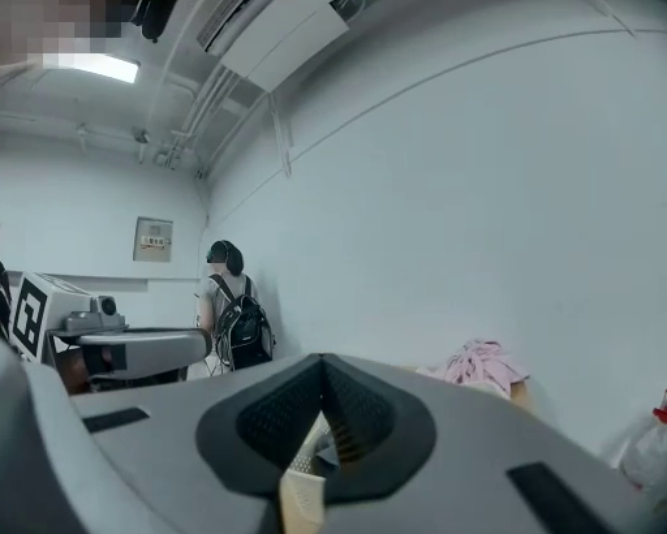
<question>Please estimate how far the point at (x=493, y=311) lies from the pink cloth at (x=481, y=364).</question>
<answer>It comes to 29.5 cm.</answer>
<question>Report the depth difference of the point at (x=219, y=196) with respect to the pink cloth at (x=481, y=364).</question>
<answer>177.8 cm.</answer>
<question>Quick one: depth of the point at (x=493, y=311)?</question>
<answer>Looks like 66.6 cm.</answer>
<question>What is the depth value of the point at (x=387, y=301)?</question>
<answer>Somewhere near 94.6 cm.</answer>
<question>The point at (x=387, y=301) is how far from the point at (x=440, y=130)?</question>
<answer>It's about 88.2 cm.</answer>
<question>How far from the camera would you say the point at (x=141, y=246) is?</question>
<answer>Its depth is about 175.9 cm.</answer>
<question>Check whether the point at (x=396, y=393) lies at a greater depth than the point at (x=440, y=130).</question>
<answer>No</answer>
